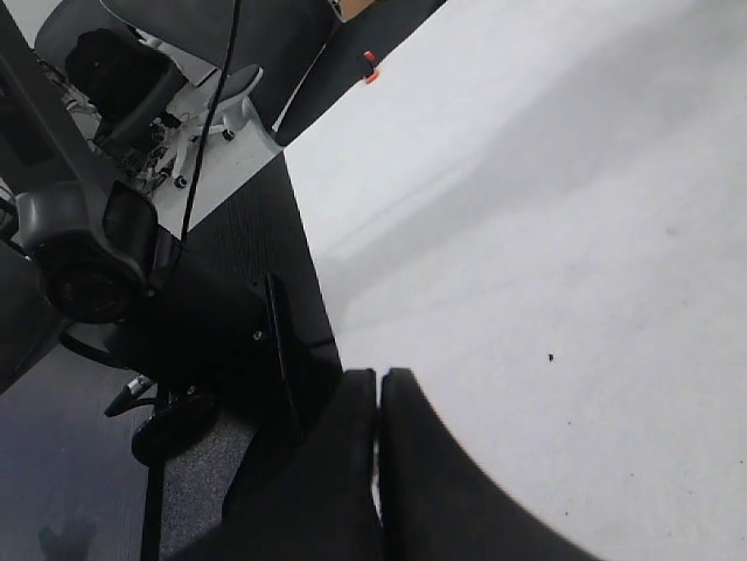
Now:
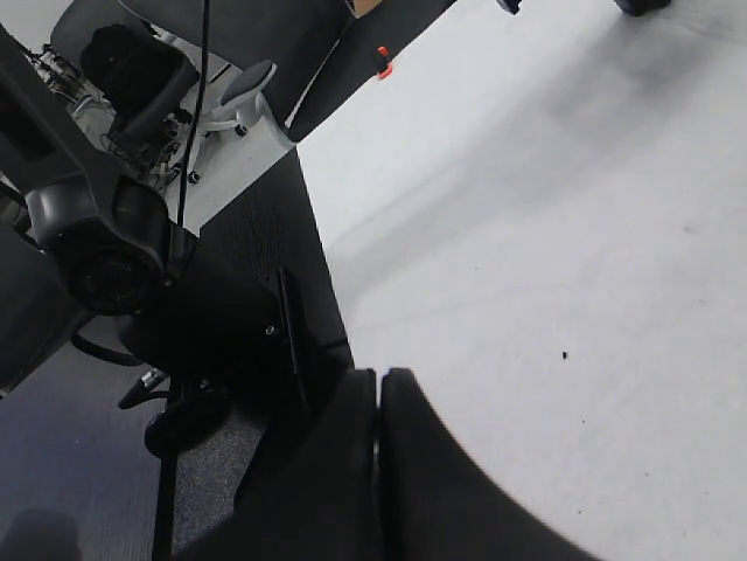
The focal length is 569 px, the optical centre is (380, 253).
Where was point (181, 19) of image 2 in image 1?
[167, 23]
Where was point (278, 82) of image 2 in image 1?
[265, 86]
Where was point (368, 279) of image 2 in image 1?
[356, 284]
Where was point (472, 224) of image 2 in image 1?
[458, 228]
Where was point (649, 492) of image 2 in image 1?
[635, 492]
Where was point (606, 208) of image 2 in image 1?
[590, 211]
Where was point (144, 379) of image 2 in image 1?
[130, 386]
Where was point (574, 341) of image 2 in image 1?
[560, 343]
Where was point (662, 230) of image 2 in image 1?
[645, 233]
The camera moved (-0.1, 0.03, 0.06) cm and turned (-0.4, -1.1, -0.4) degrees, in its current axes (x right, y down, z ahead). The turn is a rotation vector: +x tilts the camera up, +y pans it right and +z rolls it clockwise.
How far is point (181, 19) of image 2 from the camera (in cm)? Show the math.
Match in image 1: (167, 23)
Lens distortion: small
With the camera's turn undone = (167, 23) rotated by (0.4, 1.1, 0.4) degrees = (180, 19)
Parallax in x = 180 - 181 = -1 px, too small to triangulate
Estimated depth ≈ 125.6 cm
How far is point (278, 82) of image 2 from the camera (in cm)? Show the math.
Match in image 1: (265, 86)
Lens distortion: small
With the camera's turn undone = (265, 86) rotated by (0.4, 1.1, 0.4) degrees = (277, 82)
Parallax in x = 277 - 278 = -1 px, too small to triangulate
Estimated depth ≈ 140.9 cm
